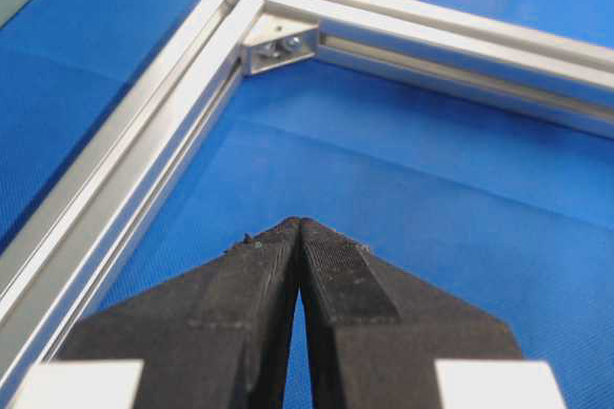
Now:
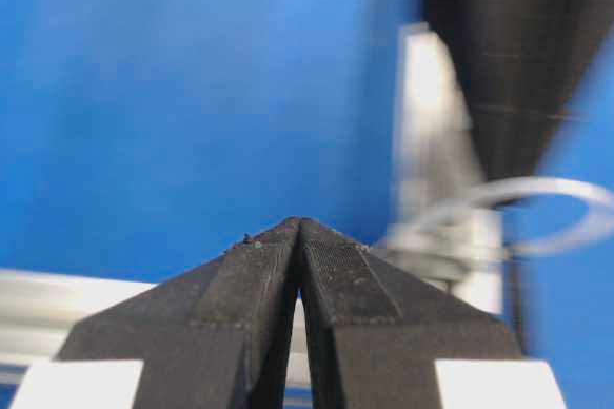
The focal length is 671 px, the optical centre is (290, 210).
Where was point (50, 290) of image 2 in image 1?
out of view
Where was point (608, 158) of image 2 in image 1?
out of view
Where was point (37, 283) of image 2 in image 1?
out of view
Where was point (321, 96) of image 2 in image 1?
out of view
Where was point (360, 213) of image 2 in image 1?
out of view
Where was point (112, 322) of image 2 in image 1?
on the gripper
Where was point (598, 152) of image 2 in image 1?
out of view
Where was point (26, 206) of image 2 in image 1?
out of view
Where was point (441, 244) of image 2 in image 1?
out of view
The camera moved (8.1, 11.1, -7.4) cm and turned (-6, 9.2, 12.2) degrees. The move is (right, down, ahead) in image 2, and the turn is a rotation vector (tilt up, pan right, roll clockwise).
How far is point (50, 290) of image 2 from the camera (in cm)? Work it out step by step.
Match in image 1: out of view, so can't triangulate
Estimated depth ≈ 23.3 cm
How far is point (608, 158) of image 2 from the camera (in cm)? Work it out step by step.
Match in image 1: out of view, so can't triangulate
Estimated depth ≈ 28.2 cm
